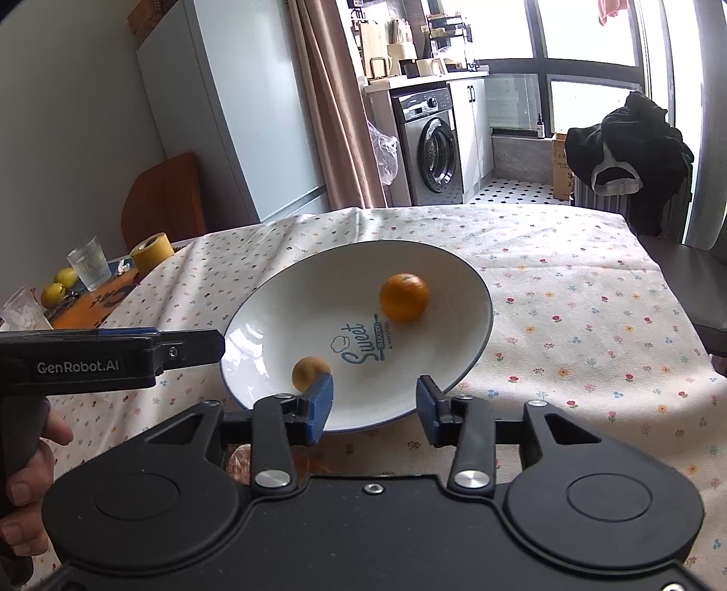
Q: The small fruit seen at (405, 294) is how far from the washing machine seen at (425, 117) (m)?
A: 1.659 m.
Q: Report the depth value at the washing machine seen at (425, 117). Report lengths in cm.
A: 159.2 cm.
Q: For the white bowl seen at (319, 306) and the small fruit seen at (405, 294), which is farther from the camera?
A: The white bowl.
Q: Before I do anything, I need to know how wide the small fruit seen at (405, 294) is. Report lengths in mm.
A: 38 mm.
